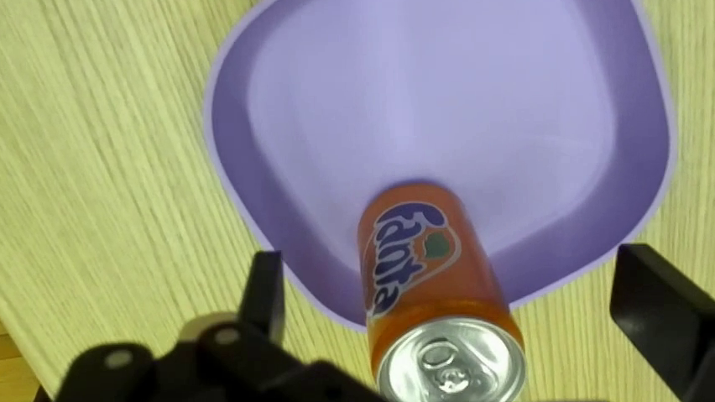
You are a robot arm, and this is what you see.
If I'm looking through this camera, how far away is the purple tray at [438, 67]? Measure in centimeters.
27.7 centimeters
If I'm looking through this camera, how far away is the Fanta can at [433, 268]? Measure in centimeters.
24.1 centimeters
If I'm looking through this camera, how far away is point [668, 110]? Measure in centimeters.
26.6 centimeters
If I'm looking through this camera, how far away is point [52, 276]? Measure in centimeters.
32.2 centimeters
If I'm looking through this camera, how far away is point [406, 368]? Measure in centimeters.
21.6 centimeters
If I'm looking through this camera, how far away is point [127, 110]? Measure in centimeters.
28.4 centimeters
